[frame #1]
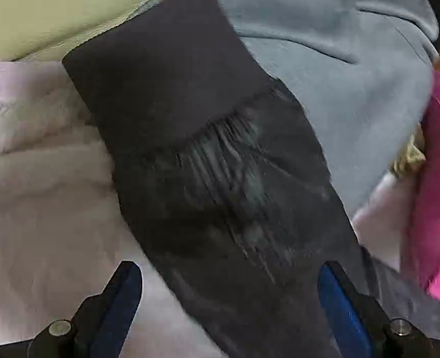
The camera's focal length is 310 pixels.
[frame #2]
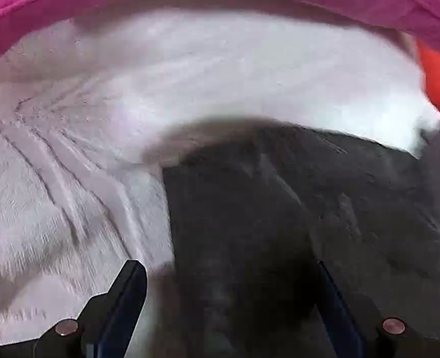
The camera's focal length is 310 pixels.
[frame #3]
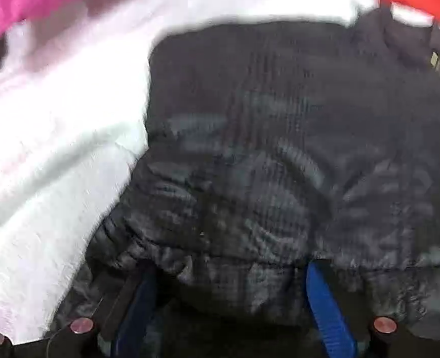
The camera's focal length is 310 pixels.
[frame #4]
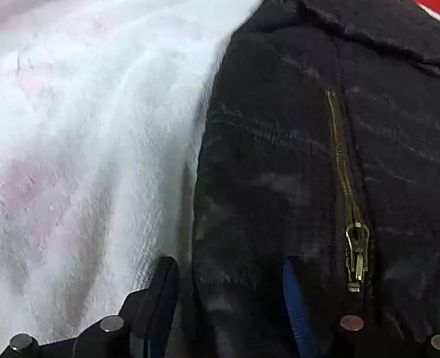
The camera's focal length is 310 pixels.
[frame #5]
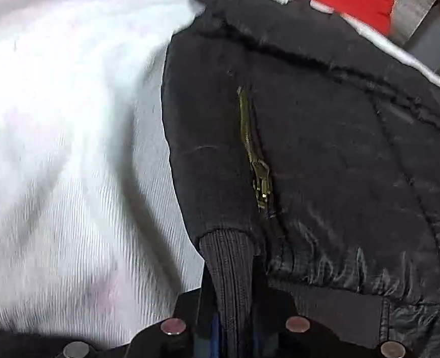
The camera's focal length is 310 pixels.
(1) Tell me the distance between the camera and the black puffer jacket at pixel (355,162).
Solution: ~10 inches
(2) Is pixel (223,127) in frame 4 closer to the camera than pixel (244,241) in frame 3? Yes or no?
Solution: no
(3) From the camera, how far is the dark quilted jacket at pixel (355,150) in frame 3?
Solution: ~5 inches
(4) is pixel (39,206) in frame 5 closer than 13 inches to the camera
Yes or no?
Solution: yes
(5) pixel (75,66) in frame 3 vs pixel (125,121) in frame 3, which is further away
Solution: pixel (75,66) in frame 3
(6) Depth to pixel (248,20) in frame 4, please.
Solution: ~9 inches
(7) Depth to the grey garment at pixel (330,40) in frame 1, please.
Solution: ~9 inches
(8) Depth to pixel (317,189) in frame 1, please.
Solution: ~8 inches
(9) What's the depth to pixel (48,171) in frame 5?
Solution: ~7 inches
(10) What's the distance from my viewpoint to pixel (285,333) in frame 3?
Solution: ~5 inches
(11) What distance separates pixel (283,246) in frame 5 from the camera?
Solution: ~7 inches
